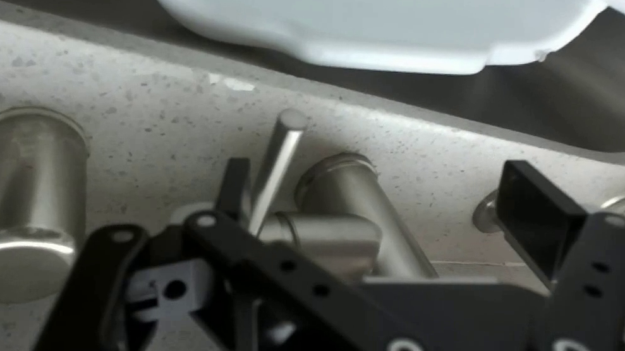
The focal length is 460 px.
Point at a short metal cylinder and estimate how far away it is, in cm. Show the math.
Location: (22, 199)
Endpoints: (6, 302), (46, 108)
Span in the image = sqrt((46 - 6)^2 + (302 - 108)^2) = 198 px
True span ≈ 7.8 cm
Distance = focal length * true span / span in the image = 460 * 7.8 / 198 = 18.1 cm
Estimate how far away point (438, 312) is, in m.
0.087
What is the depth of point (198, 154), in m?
0.241
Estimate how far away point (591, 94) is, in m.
0.431
